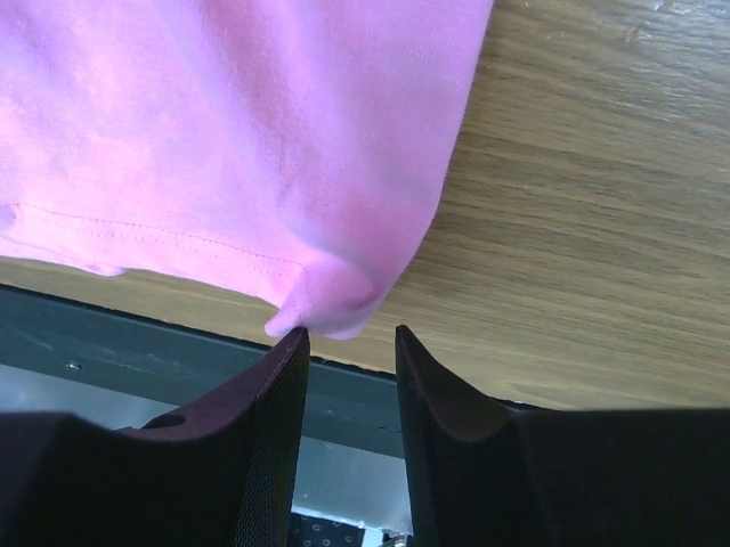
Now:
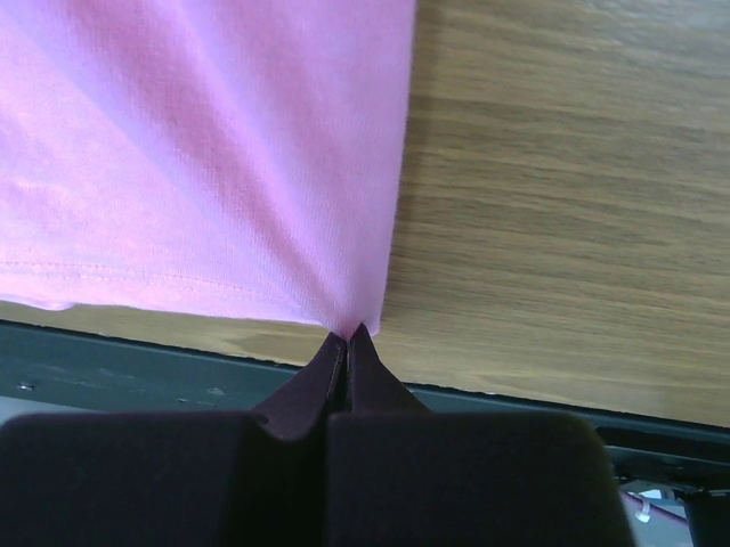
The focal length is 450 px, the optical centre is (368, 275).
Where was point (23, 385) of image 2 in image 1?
[71, 364]
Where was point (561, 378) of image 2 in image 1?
[587, 392]
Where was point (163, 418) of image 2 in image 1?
on the gripper
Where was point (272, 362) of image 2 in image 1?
[319, 359]
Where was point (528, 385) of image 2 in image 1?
[555, 396]
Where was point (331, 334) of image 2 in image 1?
on the gripper
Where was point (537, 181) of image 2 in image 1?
[601, 217]
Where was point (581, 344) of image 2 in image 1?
[611, 361]
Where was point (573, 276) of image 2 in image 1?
[615, 298]
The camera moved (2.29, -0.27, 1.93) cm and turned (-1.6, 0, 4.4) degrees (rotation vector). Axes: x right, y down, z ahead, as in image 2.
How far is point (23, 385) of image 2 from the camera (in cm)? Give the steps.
In image 1: (71, 364)
Lens distortion: small
Without the rotation = (71, 364) rotated by (1.6, 0, -4.4) degrees = (80, 373)
Parallax in x = 80 - 23 = 57 px
Pixels from centre = 80 - 368 = -288 px
Depth = (focal length * move right - pixels from centre * move ahead) / parallax = (450 * 2.29 - (-288) * 1.93) / 57 = (1030.5 - (-555.84)) / 57 = 1586.34 / 57 = 27.8 cm
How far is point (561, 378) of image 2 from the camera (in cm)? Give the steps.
In image 1: (587, 392)
Lens distortion: small
Without the rotation = (587, 392) rotated by (1.6, 0, -4.4) degrees = (593, 362)
Parallax in x = 593 - 561 = 32 px
Pixels from centre = 593 - 368 = 225 px
Depth = (focal length * move right - pixels from centre * move ahead) / parallax = (450 * 2.29 - 225 * 1.93) / 32 = (1030.5 - 434.25) / 32 = 596.25 / 32 = 18.6 cm
